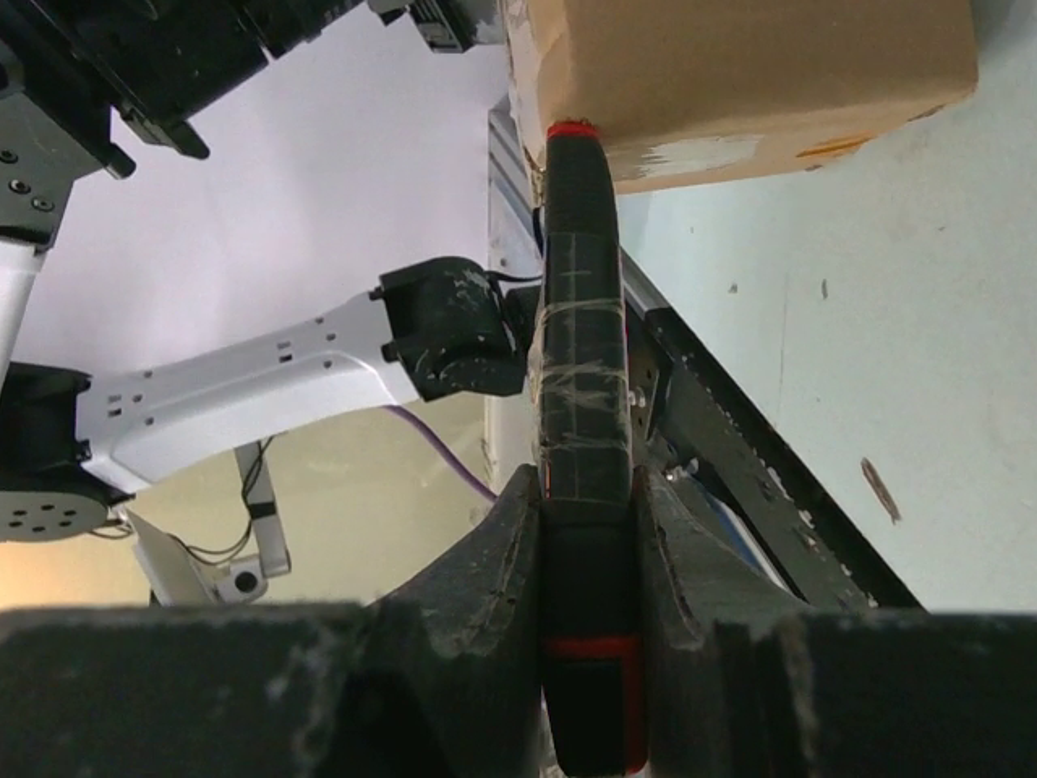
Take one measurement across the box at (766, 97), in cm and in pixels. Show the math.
True span ≈ 12.9 cm
Edge pixels: (514, 97), (964, 97)
Span in the image = 964 − 514 = 450 px
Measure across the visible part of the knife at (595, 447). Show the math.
True span ≈ 1.6 cm
Edge pixels: (538, 451), (632, 446)
Span in the image = √((632 − 538)² + (451 − 446)²) = 94 px
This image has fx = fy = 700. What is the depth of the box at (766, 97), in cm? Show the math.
Distance = focal length × true span ÷ span in the image = 700 × 12.9 ÷ 450 = 20.1 cm
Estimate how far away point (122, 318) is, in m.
0.689
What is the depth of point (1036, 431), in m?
0.214
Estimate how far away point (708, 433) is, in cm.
40.2
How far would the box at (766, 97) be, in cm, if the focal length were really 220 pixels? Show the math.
Distance = focal length × true span ÷ span in the image = 220 × 12.9 ÷ 450 = 6.3 cm
